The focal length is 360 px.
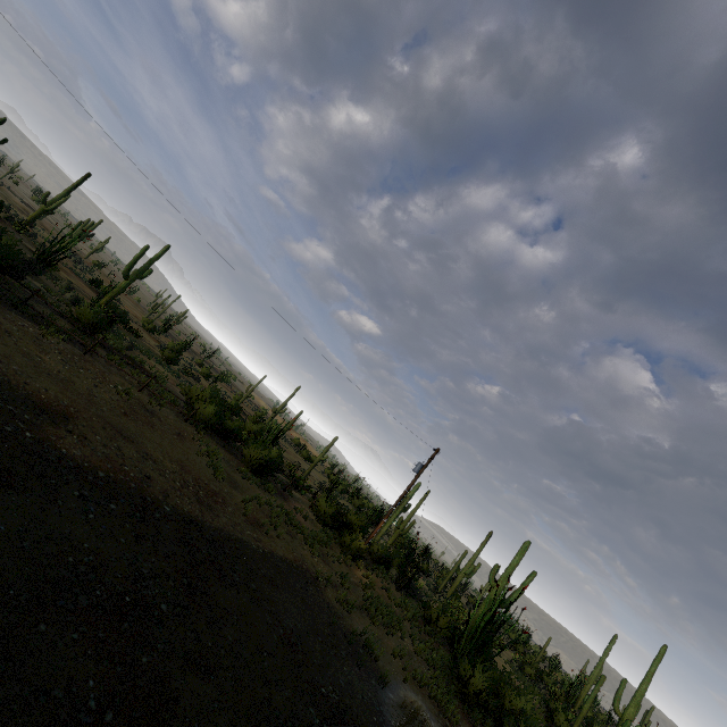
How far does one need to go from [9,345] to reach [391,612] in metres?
17.4

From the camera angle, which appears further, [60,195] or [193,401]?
[60,195]

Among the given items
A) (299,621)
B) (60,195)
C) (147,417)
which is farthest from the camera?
(60,195)

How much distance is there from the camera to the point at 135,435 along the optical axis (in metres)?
11.6

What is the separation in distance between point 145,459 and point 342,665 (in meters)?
7.73

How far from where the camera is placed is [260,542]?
40.5 ft

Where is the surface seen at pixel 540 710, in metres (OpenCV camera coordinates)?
(7.74, 15.21, 15.93)

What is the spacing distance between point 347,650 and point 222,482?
24.4 ft

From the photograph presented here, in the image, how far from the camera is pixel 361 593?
16.7 meters

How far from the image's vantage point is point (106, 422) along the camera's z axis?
10.4 meters

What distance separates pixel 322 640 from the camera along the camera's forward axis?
31.8 ft

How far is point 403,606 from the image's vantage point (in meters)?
20.0

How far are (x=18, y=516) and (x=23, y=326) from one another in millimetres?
9878

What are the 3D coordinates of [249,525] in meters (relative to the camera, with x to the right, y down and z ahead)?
(-4.06, 5.76, 12.94)

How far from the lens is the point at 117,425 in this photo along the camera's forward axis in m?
11.1

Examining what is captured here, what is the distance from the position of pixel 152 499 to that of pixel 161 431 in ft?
19.0

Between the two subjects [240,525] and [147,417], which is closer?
[240,525]

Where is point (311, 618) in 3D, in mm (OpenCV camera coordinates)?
(-1475, 7279, 10375)

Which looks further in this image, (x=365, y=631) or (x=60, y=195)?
(x=60, y=195)

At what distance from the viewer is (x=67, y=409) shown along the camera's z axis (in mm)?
9172

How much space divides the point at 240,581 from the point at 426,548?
6737 cm

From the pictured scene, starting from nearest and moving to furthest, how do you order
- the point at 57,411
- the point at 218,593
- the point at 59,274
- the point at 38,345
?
the point at 218,593 → the point at 57,411 → the point at 38,345 → the point at 59,274

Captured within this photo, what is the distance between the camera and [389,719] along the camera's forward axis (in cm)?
891
